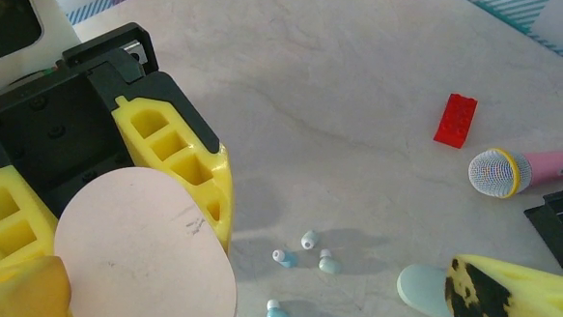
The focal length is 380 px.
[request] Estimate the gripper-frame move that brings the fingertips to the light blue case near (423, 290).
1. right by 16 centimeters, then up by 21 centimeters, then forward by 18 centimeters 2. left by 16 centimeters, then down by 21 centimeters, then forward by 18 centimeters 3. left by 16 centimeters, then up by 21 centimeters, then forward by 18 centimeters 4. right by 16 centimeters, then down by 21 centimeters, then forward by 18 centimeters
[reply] 4.
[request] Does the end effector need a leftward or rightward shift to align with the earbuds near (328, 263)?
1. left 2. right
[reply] 2.
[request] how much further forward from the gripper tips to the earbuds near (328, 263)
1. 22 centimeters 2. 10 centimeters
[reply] 1.
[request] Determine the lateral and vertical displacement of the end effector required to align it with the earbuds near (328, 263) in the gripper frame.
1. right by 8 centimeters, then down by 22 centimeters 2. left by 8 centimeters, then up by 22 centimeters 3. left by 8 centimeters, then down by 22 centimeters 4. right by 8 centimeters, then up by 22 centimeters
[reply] 1.
